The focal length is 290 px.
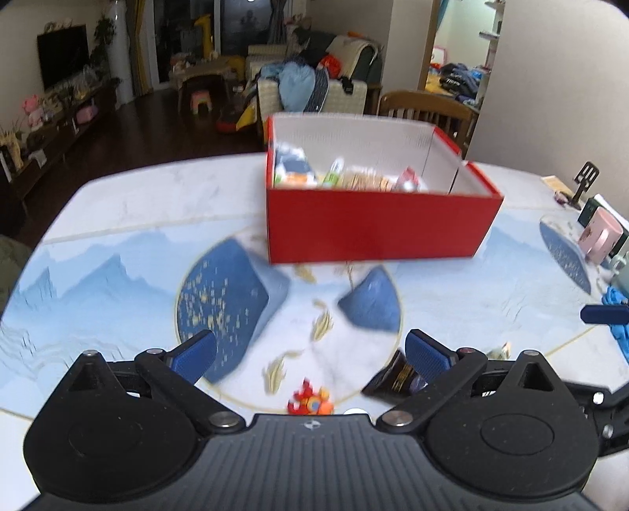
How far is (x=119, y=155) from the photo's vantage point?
6.733ft

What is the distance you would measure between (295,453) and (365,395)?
0.712 feet

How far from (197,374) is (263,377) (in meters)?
0.147

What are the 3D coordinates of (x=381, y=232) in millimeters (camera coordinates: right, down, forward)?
(77, -33, 316)

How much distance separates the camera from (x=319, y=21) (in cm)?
270.9

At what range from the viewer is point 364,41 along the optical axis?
1551mm

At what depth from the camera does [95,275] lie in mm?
310

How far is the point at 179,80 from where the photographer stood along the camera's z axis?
2.438 meters

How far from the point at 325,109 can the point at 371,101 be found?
369 millimetres

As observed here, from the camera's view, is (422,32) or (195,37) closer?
(422,32)

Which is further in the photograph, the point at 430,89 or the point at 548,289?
the point at 430,89

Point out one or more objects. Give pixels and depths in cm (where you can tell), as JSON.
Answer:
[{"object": "black phone stand", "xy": [582, 185]}, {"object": "pink mug", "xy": [600, 240]}, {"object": "dark packet", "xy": [397, 377], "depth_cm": 23.1}, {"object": "red-orange keychain toy", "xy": [311, 403], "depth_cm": 22.2}, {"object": "red cardboard box", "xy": [377, 224], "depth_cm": 30.6}]

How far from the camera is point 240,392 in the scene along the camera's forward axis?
9.36 inches

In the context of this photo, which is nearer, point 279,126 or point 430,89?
point 279,126

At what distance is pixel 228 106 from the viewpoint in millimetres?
2559

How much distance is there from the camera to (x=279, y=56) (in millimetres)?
3324

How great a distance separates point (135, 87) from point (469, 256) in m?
4.854

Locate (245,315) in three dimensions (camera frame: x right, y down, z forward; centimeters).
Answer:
(-6.9, 5.5, 29.4)
